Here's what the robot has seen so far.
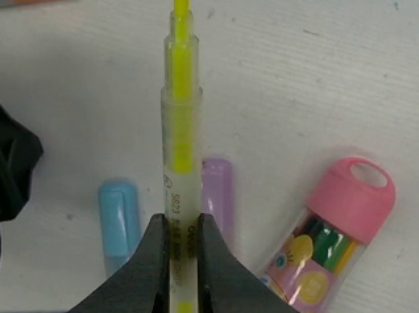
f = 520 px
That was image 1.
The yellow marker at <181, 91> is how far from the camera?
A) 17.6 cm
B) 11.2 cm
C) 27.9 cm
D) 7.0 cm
B
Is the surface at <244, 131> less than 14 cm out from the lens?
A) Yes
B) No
B
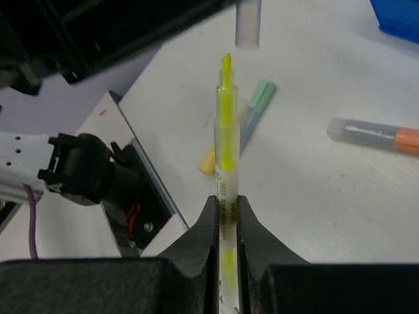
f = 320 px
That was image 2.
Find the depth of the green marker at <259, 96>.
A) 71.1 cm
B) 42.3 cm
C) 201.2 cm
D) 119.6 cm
B
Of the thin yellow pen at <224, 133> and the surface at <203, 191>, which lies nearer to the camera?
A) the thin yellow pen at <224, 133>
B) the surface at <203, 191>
A
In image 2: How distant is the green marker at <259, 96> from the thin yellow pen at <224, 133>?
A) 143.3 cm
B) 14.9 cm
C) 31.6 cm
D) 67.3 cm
C
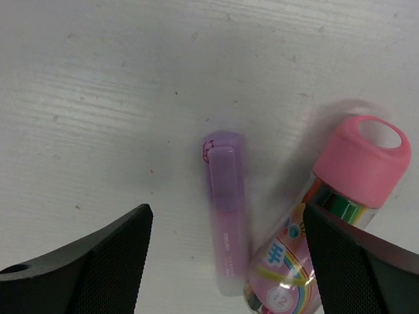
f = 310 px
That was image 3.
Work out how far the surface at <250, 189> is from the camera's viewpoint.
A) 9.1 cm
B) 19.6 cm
B
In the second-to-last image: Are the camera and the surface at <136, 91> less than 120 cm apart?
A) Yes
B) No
A
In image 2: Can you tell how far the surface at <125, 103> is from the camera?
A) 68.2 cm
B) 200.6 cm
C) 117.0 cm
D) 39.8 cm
A
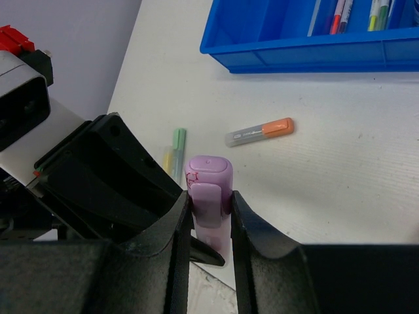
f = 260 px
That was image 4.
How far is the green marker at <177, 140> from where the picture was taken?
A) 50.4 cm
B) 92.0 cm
A
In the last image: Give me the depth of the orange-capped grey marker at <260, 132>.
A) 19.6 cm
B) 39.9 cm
B
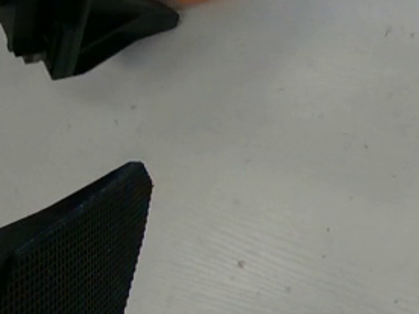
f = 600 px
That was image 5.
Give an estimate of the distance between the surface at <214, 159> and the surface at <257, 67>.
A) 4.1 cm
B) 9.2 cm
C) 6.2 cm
C
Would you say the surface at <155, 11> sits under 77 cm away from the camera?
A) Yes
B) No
A
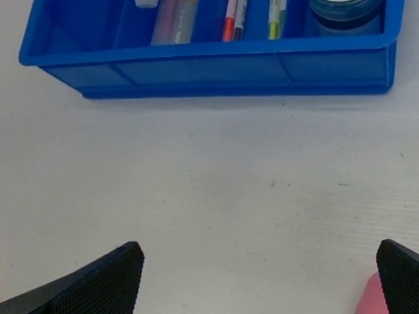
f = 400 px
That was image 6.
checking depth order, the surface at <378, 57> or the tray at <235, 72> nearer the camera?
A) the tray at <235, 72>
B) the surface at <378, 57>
B
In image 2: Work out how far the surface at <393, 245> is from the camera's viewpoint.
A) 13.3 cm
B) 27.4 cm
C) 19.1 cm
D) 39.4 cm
B
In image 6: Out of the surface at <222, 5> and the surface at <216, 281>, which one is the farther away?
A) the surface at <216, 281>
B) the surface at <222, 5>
B
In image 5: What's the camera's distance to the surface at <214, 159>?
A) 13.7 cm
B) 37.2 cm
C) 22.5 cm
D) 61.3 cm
B
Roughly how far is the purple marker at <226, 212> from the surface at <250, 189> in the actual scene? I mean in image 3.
2.2 cm
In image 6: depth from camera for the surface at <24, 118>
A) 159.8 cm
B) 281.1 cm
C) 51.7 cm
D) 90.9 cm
C
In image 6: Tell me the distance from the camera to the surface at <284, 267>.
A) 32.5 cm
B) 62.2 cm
A
